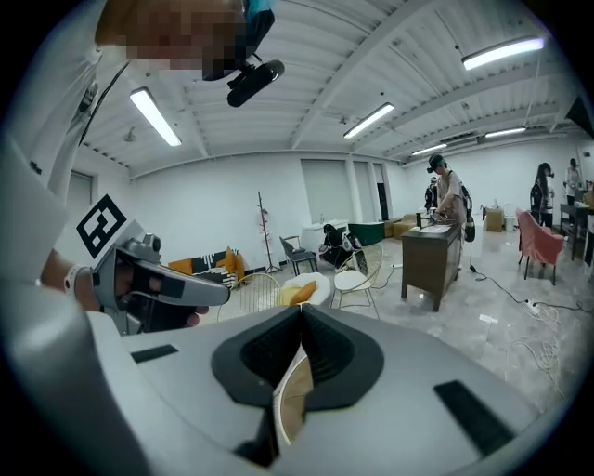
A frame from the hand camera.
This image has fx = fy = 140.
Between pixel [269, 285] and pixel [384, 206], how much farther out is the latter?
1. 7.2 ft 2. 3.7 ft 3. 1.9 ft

1

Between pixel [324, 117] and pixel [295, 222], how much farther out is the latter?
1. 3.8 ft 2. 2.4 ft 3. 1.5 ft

1

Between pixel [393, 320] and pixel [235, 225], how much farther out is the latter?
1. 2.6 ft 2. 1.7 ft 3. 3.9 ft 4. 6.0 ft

4

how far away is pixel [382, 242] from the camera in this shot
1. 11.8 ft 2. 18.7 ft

1

